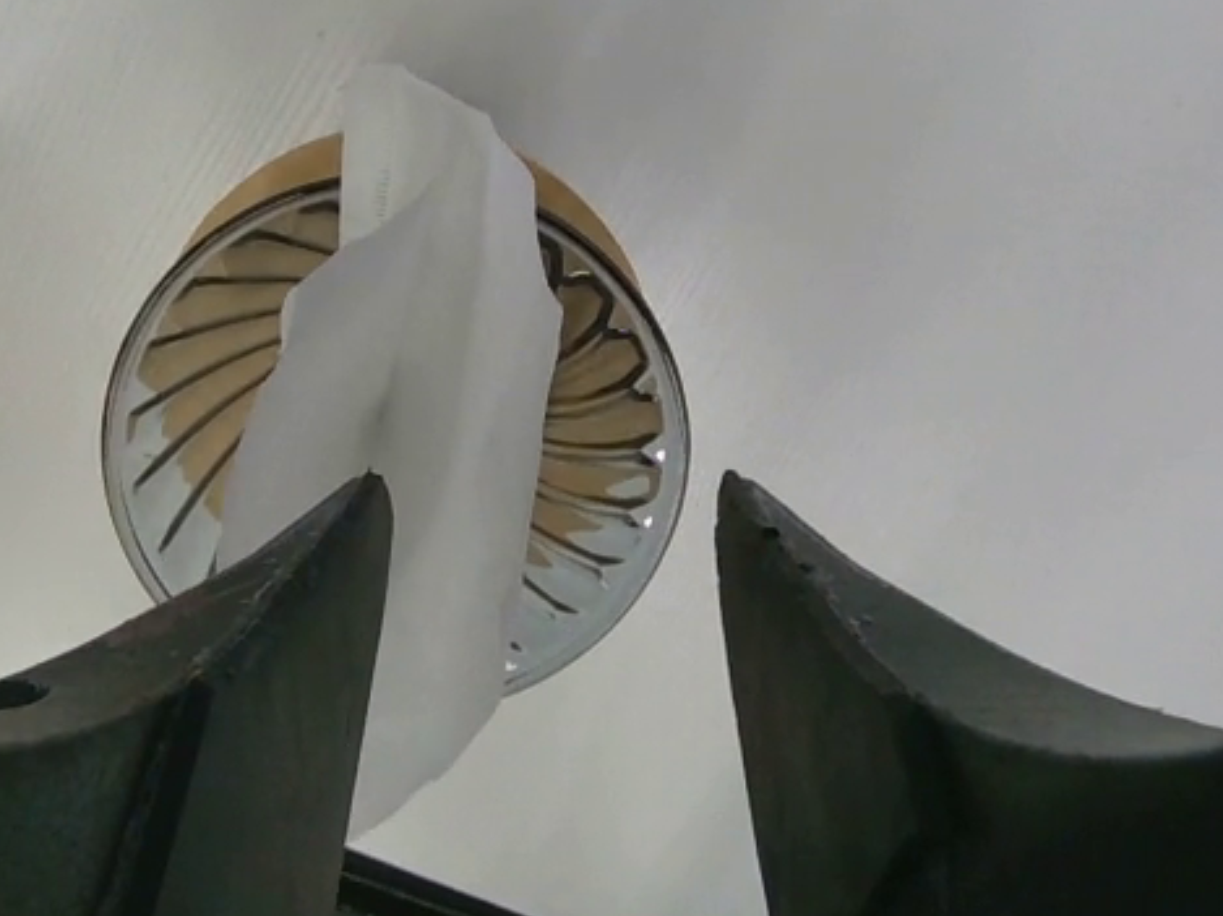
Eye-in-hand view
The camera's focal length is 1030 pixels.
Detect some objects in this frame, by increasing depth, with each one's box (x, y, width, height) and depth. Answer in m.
1. white paper napkin: [219, 65, 342, 770], 0.152 m
2. clear glass: [102, 180, 586, 512], 0.205 m

